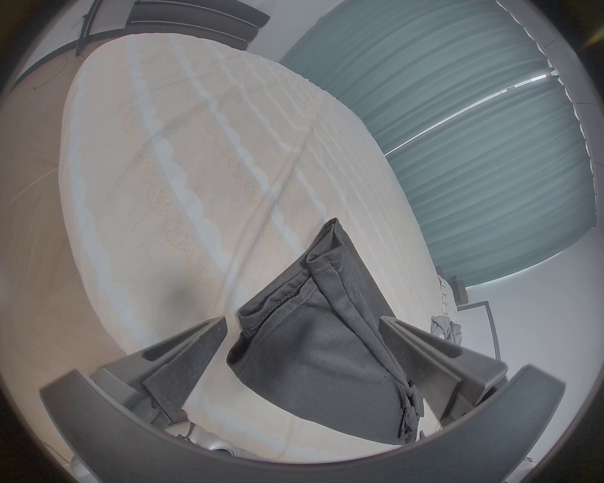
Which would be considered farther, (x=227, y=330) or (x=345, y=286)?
(x=345, y=286)

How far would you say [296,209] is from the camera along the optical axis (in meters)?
0.18

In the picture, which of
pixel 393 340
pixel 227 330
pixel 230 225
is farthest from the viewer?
pixel 230 225

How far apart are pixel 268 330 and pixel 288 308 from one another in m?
0.03

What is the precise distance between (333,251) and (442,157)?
165.0 centimetres

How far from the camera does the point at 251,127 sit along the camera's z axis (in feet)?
0.56

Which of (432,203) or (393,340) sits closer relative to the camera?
(393,340)

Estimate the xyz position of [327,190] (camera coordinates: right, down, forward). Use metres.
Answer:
(0.040, -0.079, 0.243)

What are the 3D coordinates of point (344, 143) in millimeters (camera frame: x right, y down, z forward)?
(123, -274, 410)

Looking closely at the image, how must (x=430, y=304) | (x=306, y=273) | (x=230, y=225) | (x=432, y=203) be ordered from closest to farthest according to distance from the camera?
(x=230, y=225) < (x=306, y=273) < (x=430, y=304) < (x=432, y=203)

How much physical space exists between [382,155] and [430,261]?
2.850 ft

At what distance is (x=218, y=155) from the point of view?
12.9 cm

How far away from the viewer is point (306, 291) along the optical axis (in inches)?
5.88

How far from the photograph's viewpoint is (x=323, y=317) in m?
0.15

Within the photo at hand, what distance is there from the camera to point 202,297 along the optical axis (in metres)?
0.10

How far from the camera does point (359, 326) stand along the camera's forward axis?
0.17 meters

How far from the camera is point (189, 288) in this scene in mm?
91

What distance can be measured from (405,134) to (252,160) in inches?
63.78

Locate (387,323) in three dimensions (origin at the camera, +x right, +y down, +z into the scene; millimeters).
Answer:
(49, 46, 79)

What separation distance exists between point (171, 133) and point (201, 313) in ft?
0.49

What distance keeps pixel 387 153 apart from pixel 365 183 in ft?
4.18

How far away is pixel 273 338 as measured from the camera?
115mm

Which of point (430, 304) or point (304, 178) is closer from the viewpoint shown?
point (304, 178)
